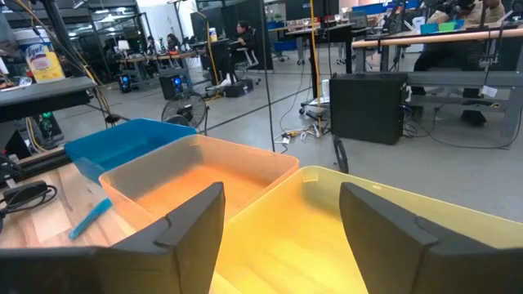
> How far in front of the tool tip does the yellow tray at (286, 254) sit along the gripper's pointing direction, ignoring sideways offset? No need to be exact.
That'd be 14 centimetres.
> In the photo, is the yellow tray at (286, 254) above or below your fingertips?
In the photo, the yellow tray at (286, 254) is below the fingertips.
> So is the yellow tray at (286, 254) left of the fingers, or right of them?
Right for the yellow tray at (286, 254).
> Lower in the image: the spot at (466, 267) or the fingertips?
In the image, the spot at (466, 267) appears lower than the fingertips.
